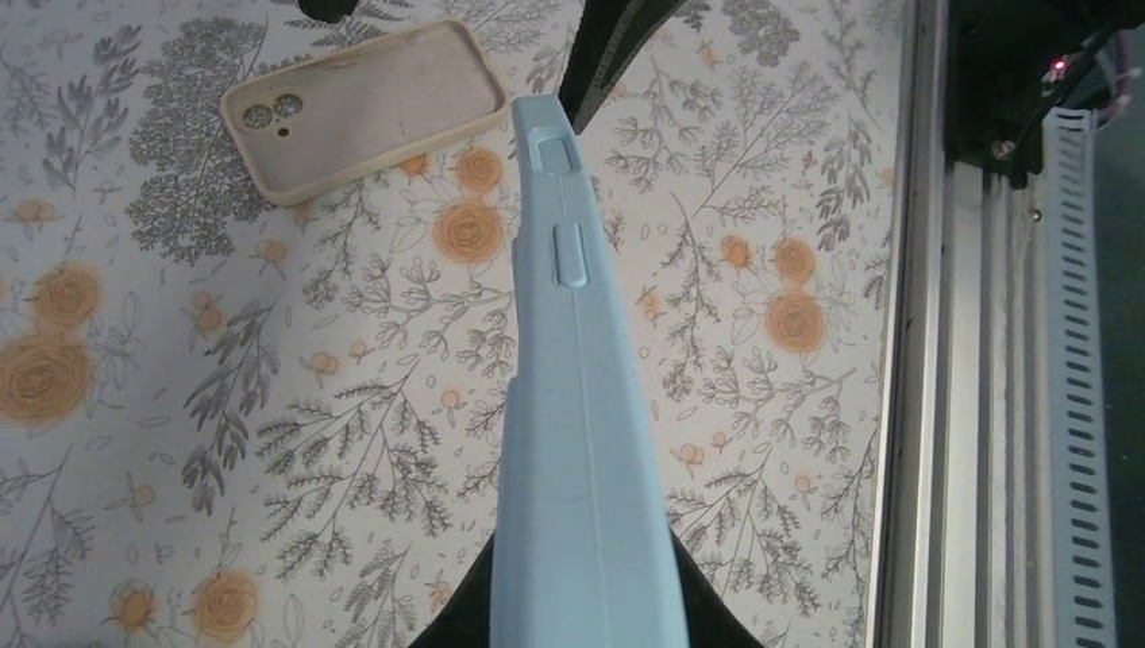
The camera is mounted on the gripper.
(1) Tell me the distance from the viewpoint to the probably rubbery phone case near (359, 108).
[A] 34.0 centimetres [B] 19.3 centimetres
Solution: A
(2) How long is the probably rubbery phone case near (359, 108) please?
[A] 8.0 centimetres [B] 15.3 centimetres
Solution: B
